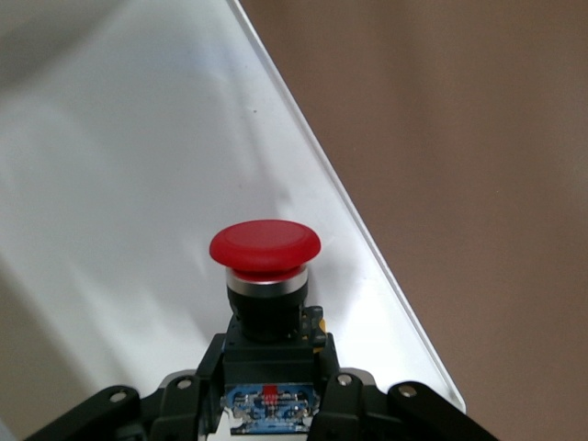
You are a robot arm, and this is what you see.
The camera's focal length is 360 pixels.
- Where along the depth axis is the red button at (265, 246), counting from the camera? A rough figure will do.
- 124 millimetres
- Pick the farther one: point (293, 370) or point (439, 254).
- point (439, 254)
- How far back from the lens is point (443, 248)? A rough figure will do.
- 328 millimetres
- Is point (325, 355) nearer the camera than point (360, 267), or is it the reverse?
- point (325, 355)
- Under 500 millimetres from the camera, point (359, 221)?
- yes
- Estimate how far from the lens point (75, 410) is. A rough figure will do.
- 102 millimetres
